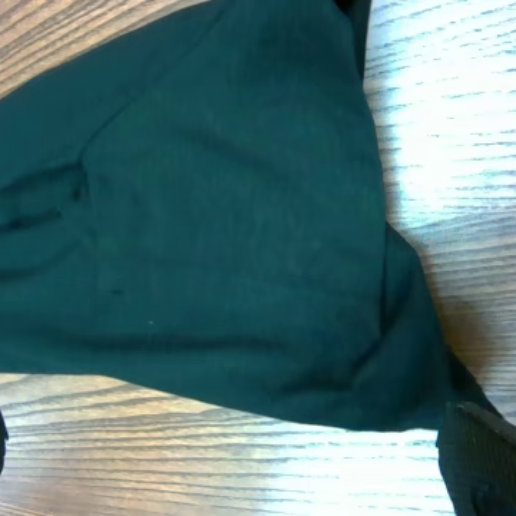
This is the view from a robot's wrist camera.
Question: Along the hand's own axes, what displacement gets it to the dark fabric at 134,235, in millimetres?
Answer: 56 mm to the left, 38 mm down and 199 mm forward

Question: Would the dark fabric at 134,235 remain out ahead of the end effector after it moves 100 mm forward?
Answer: yes

